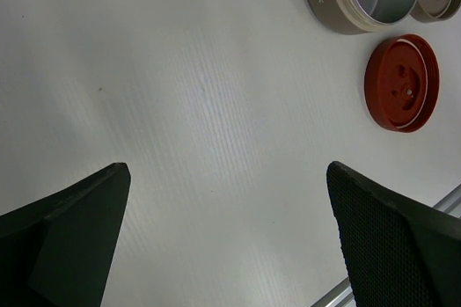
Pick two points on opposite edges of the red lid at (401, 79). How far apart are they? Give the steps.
Physical size ≈ 11.5 cm
Opposite edges: (401, 36), (401, 131)
Apparent size = 131 - 36 = 95 px
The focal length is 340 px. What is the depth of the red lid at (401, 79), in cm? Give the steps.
Distance = focal length · physical size / apparent size = 340 · 11.5 / 95 = 41.2 cm
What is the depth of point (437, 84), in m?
0.43
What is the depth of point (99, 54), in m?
0.26
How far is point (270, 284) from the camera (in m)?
0.35
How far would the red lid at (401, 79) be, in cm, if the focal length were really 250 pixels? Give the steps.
Distance = focal length · physical size / apparent size = 250 · 11.5 / 95 = 30.3 cm
